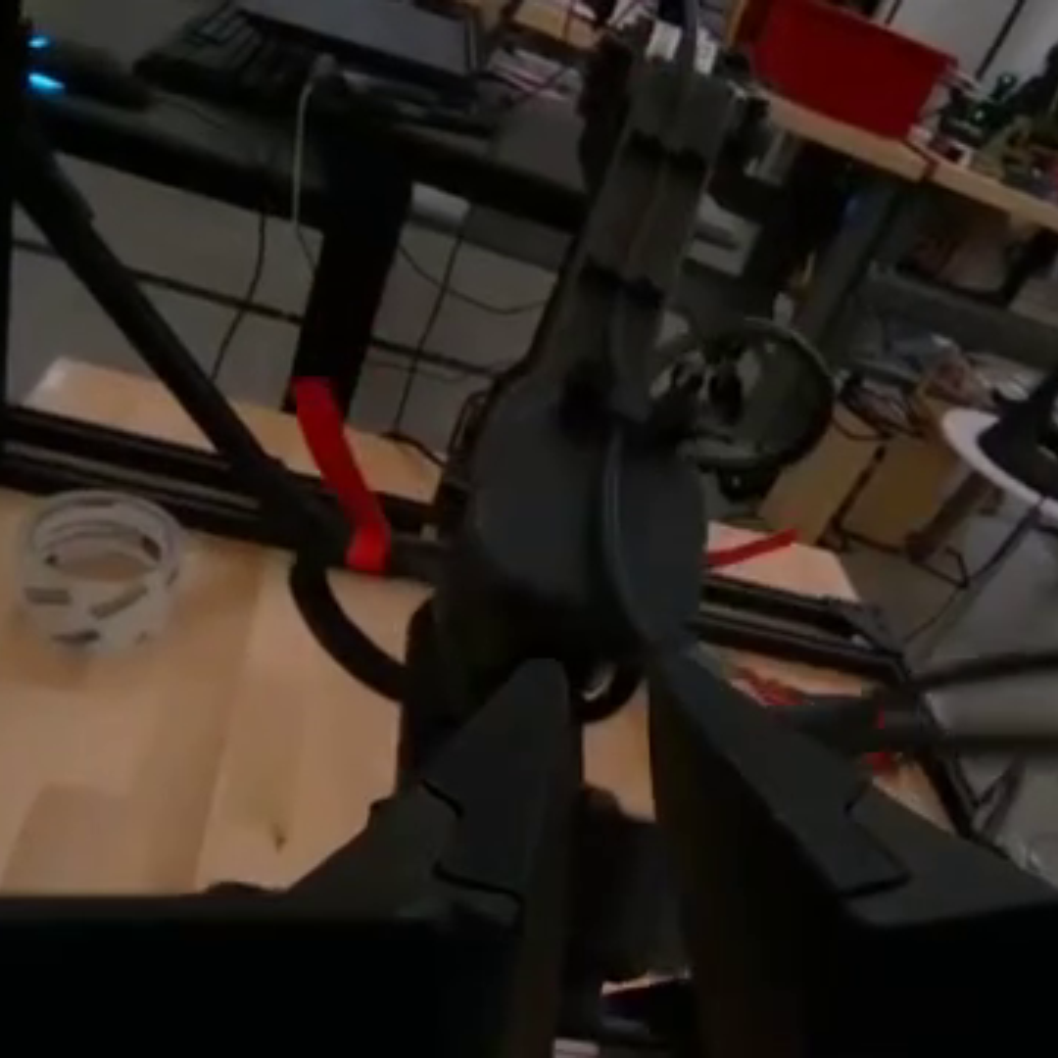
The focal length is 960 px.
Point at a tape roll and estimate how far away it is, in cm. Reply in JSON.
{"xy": [101, 542], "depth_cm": 60.3}
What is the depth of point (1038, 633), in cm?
269.6
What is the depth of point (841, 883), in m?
0.059
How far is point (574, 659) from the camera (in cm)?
23.2
